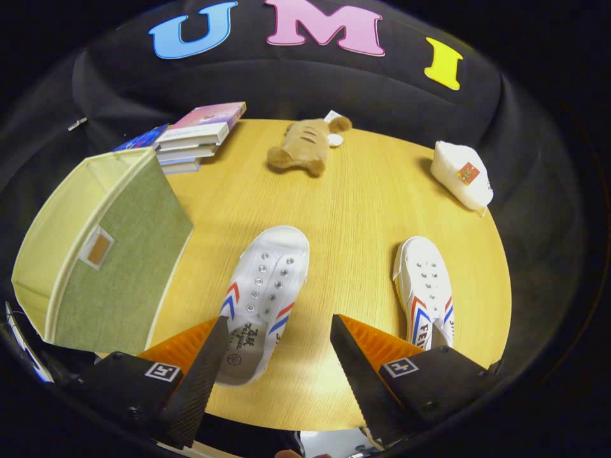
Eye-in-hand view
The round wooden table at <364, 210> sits 37 cm from the camera.
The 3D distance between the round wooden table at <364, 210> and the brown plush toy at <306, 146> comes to 18 cm.
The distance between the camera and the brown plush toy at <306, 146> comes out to 39 cm.
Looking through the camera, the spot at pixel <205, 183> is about 39 cm away.
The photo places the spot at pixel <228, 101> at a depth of 58 cm.
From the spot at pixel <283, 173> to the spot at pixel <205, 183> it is 17 cm.
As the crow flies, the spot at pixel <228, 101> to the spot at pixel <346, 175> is 54 cm.
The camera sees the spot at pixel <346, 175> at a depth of 44 cm.
